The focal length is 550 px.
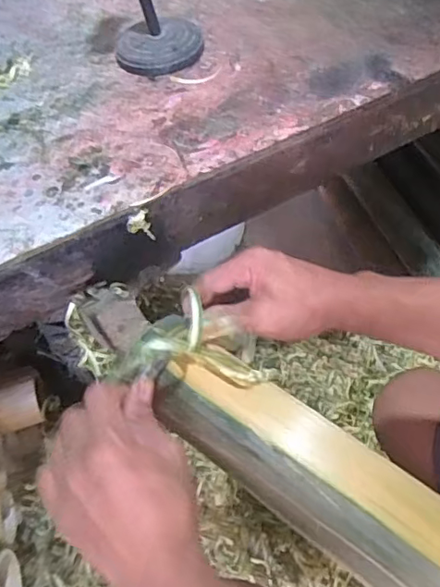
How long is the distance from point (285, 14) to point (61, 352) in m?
0.533

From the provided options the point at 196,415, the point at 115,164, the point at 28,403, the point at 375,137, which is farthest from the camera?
the point at 28,403

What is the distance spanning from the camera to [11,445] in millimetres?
838

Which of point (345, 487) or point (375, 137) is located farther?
point (375, 137)

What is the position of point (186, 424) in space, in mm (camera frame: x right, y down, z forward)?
(-24, 95, 429)

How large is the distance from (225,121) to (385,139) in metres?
0.219

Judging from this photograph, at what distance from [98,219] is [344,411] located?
1.581 feet

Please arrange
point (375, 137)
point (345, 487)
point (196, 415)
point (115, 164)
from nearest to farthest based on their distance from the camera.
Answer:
1. point (345, 487)
2. point (196, 415)
3. point (115, 164)
4. point (375, 137)

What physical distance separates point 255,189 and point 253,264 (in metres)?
0.186

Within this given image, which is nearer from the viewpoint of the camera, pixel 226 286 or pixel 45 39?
pixel 226 286

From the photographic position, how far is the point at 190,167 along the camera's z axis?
0.551 m

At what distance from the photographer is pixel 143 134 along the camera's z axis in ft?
1.910

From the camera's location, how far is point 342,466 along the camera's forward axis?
0.381m

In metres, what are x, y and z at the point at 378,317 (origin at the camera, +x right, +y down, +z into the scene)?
(0.119, 0.017, 0.410)

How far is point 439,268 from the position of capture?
94.8cm

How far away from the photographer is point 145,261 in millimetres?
621

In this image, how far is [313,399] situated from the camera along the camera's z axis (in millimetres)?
823

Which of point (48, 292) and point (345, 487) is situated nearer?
point (345, 487)

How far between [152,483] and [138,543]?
0.105 ft

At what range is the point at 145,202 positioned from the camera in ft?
1.765

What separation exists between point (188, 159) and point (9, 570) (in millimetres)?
553

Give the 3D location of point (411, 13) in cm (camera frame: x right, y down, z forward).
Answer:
(25.3, -36.9, 66.7)

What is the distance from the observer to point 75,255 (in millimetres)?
562
